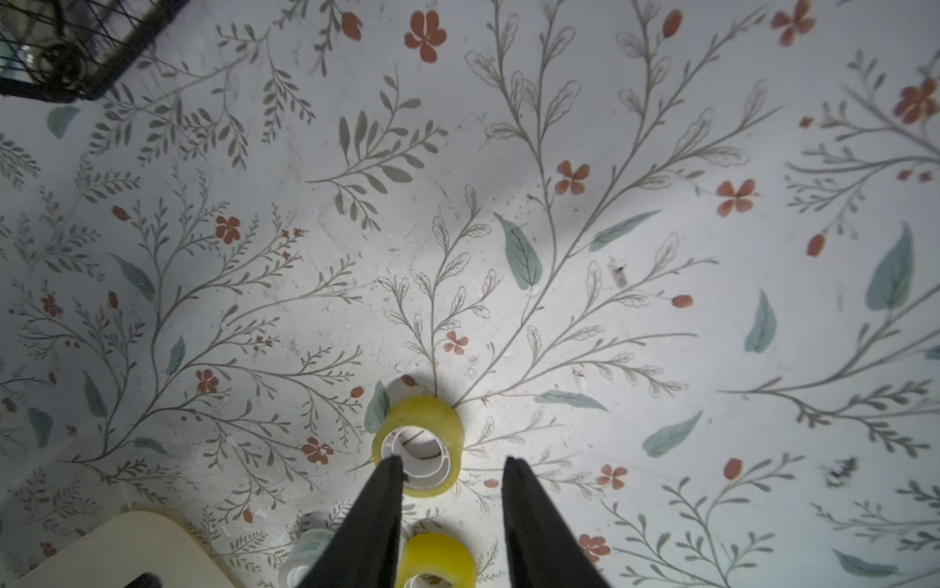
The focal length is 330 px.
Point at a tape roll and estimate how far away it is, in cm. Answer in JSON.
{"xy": [426, 415], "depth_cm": 16.4}
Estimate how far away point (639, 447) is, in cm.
16.3
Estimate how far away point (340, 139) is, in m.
0.148
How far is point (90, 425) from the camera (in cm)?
22.3
